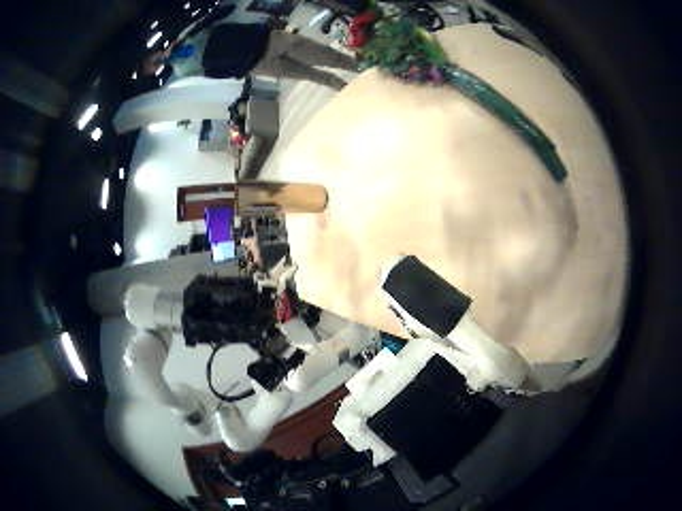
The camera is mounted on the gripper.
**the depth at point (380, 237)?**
0.39 m

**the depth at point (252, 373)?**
0.18 m

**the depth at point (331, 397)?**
1.26 m

